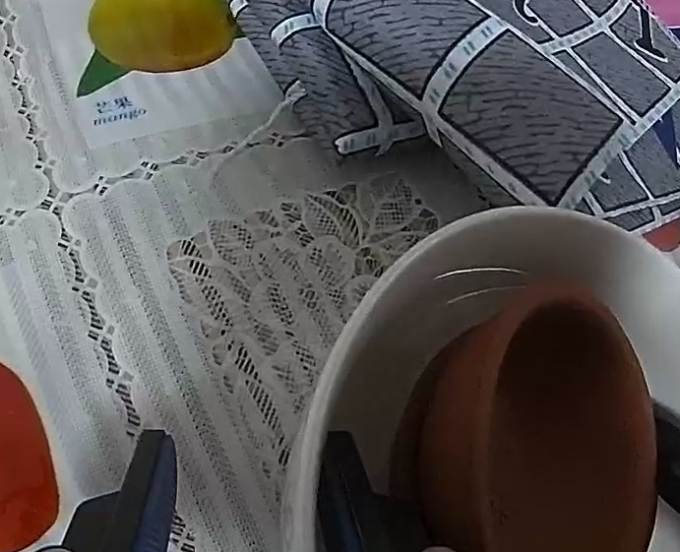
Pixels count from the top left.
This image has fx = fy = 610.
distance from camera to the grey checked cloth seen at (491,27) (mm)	145
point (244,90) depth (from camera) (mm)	192
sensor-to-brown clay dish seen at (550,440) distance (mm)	127
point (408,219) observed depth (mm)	180
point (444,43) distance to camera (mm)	144
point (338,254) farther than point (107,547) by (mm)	93
